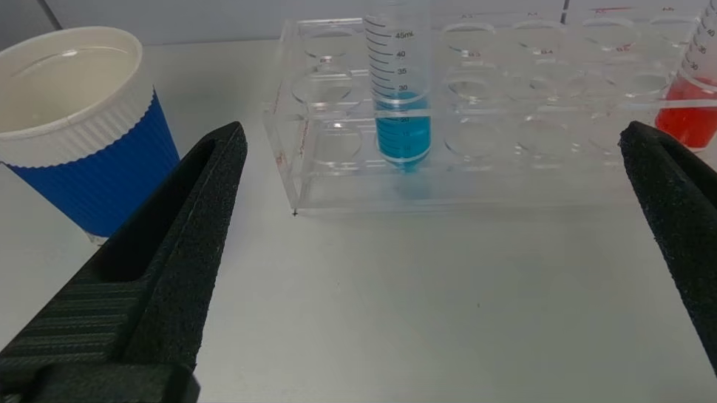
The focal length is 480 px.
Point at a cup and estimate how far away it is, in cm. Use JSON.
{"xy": [66, 123], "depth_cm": 20.6}
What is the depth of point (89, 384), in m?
0.059
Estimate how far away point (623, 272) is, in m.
0.243
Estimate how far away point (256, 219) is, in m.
0.282
